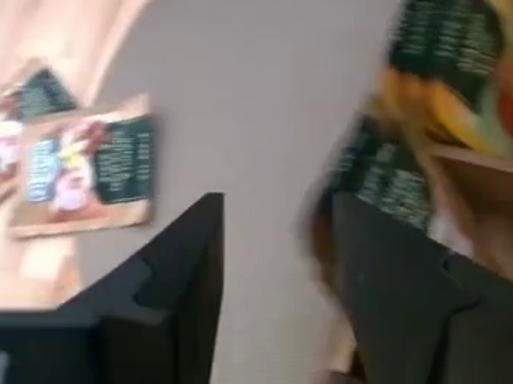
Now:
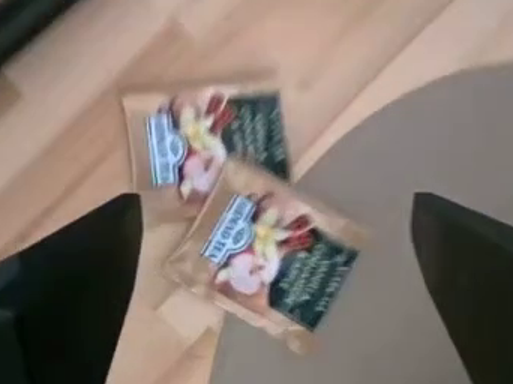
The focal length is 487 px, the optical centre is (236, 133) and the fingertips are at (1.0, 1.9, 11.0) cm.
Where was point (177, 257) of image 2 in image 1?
[15, 219]
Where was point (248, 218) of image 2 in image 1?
[50, 152]
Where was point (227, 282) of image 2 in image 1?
[60, 210]
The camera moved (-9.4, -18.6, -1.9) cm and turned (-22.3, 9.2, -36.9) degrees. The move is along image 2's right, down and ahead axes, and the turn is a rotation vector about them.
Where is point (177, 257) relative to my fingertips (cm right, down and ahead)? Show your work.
In image 1: (15, 219)
Lens distortion: small
With the camera's turn undone = (15, 219) rotated by (22.3, -9.2, 36.9) degrees = (-47, -167)
Shift in y = -167 - 257 = -424 px
Pixels from centre = -167 - 133 = -300 px
Depth = (focal length · move down - pixels from centre · move ahead) / shift = (487 · (-18.6) - (-300) · (-1.9)) / (-424) = (-9058.2 - 570) / (-424) = -9628.2 / (-424) = 22.7 cm
Right of the camera = (x - centre x) · depth / focal length = (177 - 236) · 22.7 / 487 = -2.8 cm
Down from the camera = (y - centre y) · depth / focal length = (257 - 133) · 22.7 / 487 = 5.8 cm
Offset = (right, down, depth) - fingertips = (-2.8, 5.8, 22.7) - (1.0, 1.9, 11.0) = (-3.8, 3.9, 11.7) cm
Between the fingers? no
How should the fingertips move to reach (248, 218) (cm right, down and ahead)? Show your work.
In image 1: (50, 152)
Lens distortion: small
With the camera's turn undone = (50, 152) rotated by (22.3, -9.2, 36.9) degrees = (29, -211)
Shift in y = -211 - 218 = -429 px
Pixels from centre = -211 - 133 = -344 px
Depth = (focal length · move down - pixels from centre · move ahead) / shift = (487 · (-18.6) - (-344) · (-1.9)) / (-429) = (-9058.2 - 653.6) / (-429) = -9711.8 / (-429) = 22.6 cm
Right of the camera = (x - centre x) · depth / focal length = (248 - 236) · 22.6 / 487 = 0.6 cm
Down from the camera = (y - centre y) · depth / focal length = (218 - 133) · 22.6 / 487 = 3.9 cm
Offset = (right, down, depth) - fingertips = (0.6, 3.9, 22.6) - (1.0, 1.9, 11.0) = (-0.4, 2.0, 11.6) cm
Between the fingers? no
